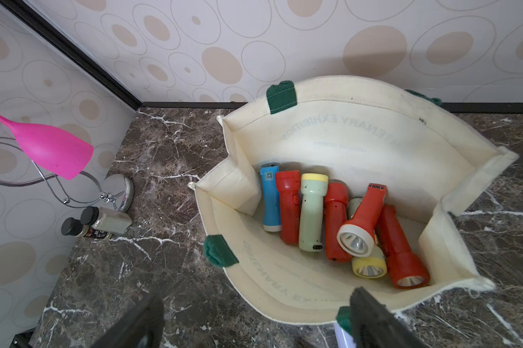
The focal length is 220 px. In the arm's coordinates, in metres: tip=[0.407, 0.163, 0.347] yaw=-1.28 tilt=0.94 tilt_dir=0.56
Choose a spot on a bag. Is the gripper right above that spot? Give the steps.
Bag: at (365, 121)
Spot straight below the gripper: (311, 292)
Offset right in the picture ≈ 0.091 m
Offset up in the picture ≈ 0.188 m
Picture right, in the arm's axes = (cos(yaw), sin(yaw)) = (cos(-1.28), sin(-1.28)) = (0.287, -0.958)
Picture up, in the arm's axes = (-sin(yaw), cos(yaw)) = (0.958, 0.287)
Move = offset right · picture right + offset up · picture up = 0.091 · (0.287, -0.958) + 0.188 · (0.958, 0.287) = (0.206, -0.033) m
New position = tip + move = (0.407, 0.163) + (0.206, -0.033) = (0.613, 0.130) m
Distance to move = √(0.206² + (-0.033)²) = 0.209 m
Lined up (within 0.02 m)? 0.209 ≥ 0.02, so no
